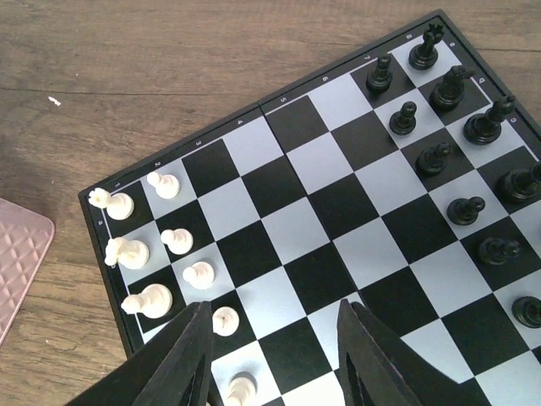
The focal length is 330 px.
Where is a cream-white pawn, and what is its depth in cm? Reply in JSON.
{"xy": [119, 205], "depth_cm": 21.2}
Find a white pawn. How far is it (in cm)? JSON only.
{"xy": [166, 183], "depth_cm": 21.1}
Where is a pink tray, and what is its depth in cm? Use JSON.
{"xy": [27, 233], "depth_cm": 22.2}
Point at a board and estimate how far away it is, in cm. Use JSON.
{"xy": [308, 207], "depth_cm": 20.3}
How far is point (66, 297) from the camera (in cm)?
23.0
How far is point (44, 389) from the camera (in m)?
0.22
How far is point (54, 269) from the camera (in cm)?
23.7
